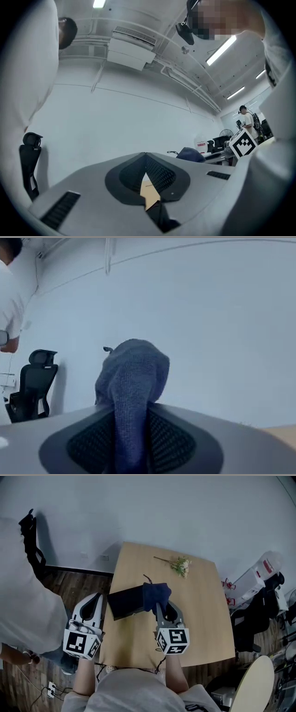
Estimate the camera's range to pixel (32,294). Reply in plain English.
The depth at pixel (32,294) is 70.5 in.
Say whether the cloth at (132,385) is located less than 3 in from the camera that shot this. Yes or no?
No.
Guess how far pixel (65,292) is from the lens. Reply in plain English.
Relative to the camera, pixel (65,292) sits at a depth of 57.9 in.
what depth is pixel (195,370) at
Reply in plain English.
From the viewpoint of this photo, pixel (195,370) is 36.5 in away.
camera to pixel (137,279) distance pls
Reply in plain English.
Seen from the camera, pixel (137,279) lies at a depth of 43.3 in.
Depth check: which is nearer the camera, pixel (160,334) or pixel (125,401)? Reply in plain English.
Comparing pixel (160,334) and pixel (125,401), the smaller distance from the camera belongs to pixel (125,401).
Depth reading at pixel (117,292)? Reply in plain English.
Relative to the camera, pixel (117,292) sits at a depth of 46.0 in.
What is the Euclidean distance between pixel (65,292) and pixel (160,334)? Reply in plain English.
The vector from pixel (65,292) to pixel (160,334) has a length of 58.4 in.
